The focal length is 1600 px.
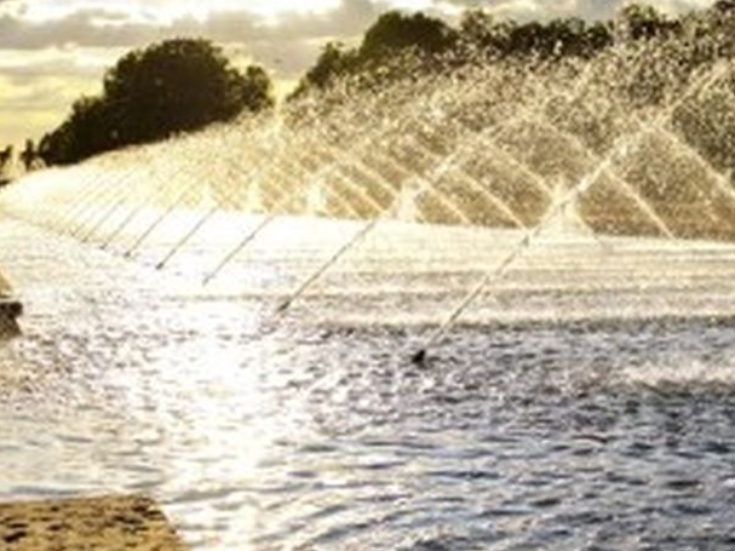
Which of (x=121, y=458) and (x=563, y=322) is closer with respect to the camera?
(x=121, y=458)

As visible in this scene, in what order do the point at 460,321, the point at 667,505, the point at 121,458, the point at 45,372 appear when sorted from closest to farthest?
the point at 667,505 → the point at 121,458 → the point at 45,372 → the point at 460,321

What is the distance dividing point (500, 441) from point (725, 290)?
43.0 feet

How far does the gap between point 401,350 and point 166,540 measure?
30.2 ft

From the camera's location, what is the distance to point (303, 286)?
24.4 meters

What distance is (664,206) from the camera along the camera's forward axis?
59165mm

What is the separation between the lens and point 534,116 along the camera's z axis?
68958 mm

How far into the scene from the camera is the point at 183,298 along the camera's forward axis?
22.9m

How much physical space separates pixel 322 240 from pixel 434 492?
34.9m

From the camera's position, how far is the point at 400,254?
33.3 m

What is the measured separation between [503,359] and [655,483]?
229 inches

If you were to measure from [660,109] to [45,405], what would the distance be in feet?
194

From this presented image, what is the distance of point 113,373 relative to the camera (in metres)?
14.3

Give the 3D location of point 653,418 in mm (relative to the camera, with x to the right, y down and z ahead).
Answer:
(2010, 1009, 11174)

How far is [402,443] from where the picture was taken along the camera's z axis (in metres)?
10.3

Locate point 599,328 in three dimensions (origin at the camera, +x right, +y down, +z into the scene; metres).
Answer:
(2.53, 0.58, 17.33)

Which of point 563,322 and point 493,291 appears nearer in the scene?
point 563,322

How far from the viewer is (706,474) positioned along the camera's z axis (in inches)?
359

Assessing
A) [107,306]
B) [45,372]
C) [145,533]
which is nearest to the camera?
[145,533]

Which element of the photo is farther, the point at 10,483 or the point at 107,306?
the point at 107,306

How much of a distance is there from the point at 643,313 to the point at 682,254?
525 inches

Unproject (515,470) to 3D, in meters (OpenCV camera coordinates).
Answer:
(0.86, 1.14, 9.34)

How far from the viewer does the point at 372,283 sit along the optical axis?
967 inches
